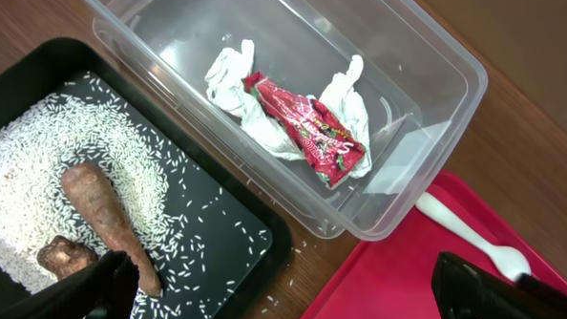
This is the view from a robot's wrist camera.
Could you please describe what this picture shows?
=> A clear plastic tub holding a red wrapper and crumpled white material sits on a wooden surface, beside a black tray with scattered white grains and brown objects, and a red tray with a white utensil.
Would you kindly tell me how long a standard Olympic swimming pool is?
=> A standard Olympic swimming pool is 50 metres long.
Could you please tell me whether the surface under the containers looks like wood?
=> Yes, the surface looks like brown wood.
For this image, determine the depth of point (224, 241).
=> about 11.4 inches
